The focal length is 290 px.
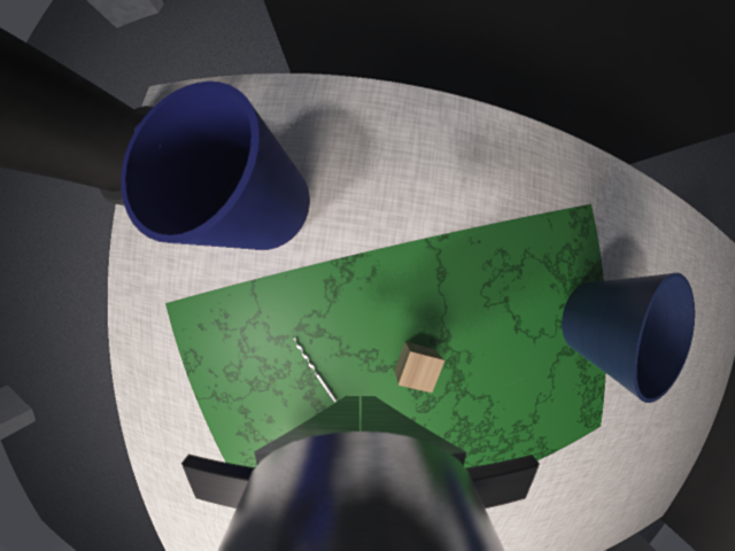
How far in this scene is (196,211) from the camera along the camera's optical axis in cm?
15.1

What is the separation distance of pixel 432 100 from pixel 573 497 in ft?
1.517

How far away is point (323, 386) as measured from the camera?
203 mm

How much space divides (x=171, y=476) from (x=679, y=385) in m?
0.653

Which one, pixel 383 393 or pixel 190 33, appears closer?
pixel 383 393

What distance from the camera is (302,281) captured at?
20.1 cm

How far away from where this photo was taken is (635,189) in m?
0.204

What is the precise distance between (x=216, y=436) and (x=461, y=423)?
21.1 cm

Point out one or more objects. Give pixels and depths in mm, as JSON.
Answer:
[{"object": "mug", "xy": [206, 169], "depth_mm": 153}, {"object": "block", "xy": [418, 367], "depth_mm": 182}, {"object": "cup", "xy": [619, 325], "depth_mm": 133}]

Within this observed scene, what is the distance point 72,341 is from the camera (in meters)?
1.028

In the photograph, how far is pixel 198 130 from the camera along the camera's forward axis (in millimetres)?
120

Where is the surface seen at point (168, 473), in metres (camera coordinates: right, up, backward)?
(-0.212, -0.211, -0.209)

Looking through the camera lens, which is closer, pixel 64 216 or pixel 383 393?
pixel 383 393

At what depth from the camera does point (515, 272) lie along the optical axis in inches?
8.04

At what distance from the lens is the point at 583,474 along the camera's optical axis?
0.221 metres

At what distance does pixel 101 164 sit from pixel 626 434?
574 mm

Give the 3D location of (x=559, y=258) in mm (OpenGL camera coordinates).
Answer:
(158, 14, -205)

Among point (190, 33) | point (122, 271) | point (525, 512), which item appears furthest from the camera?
point (190, 33)
